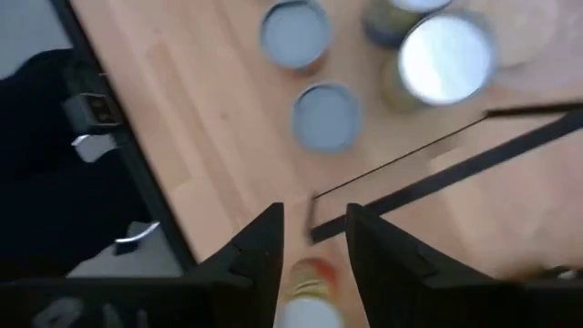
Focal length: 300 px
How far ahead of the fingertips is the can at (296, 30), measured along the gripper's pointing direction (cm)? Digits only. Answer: 19.5
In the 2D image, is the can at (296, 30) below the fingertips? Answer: no
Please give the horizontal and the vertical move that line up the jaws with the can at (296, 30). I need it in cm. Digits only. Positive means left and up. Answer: [0.9, 7.5]
